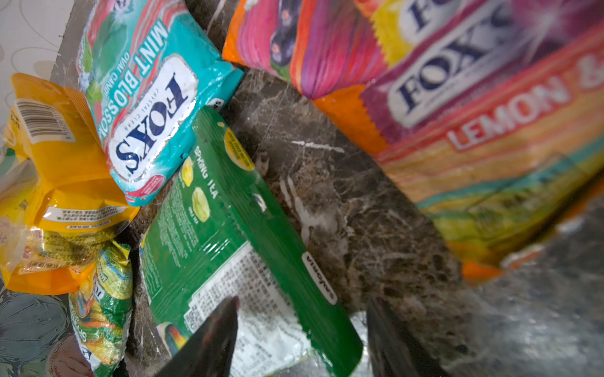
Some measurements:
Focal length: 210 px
The side of the gripper that the teal packet at [153, 71] is on is the left.
You point straight at the green packet at [221, 242] after moving 0.040m left and 0.015m up.
The yellow packet at [66, 212] lies roughly 0.188m from the fingertips.
Looking down the gripper's axis, the fingertips are behind the teal packet at [153, 71] by 0.086m.
